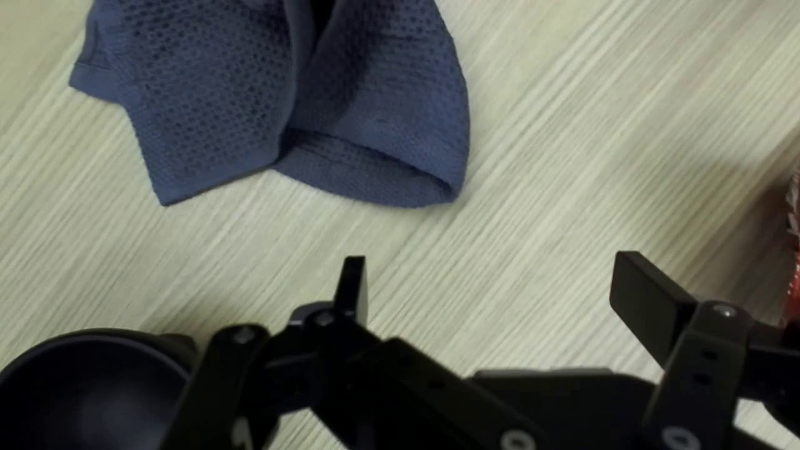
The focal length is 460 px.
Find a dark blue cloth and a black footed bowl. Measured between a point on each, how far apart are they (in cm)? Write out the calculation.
Dark blue cloth: pixel (375, 124), depth ≈ 23.6 cm
Black footed bowl: pixel (94, 394), depth ≈ 24.1 cm
Difference in the image plane ≈ 20.5 cm
Depth difference = 24.1 − 23.6 = 0.5 cm
Straight-line distance = √(difference in the image plane² + depth difference²) = √(20.5² + 0.5²) = 20.5 cm
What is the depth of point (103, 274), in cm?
26.4
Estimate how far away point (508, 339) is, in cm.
25.8
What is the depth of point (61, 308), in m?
0.265
